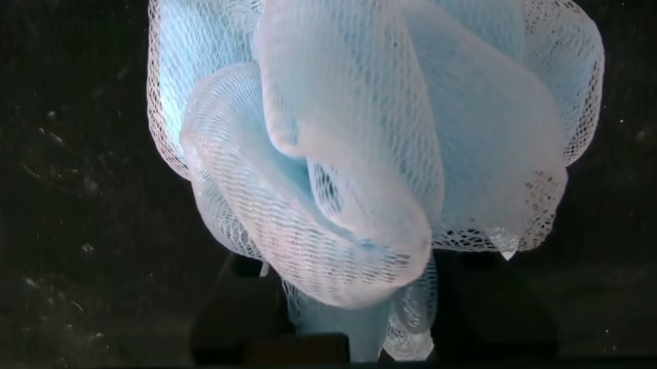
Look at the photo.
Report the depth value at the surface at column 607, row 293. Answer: Looks like 20.4 cm.
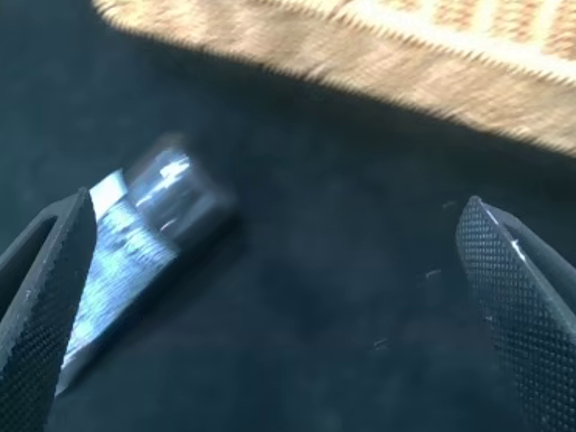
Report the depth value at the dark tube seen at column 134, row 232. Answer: Looks like 20.6 cm.
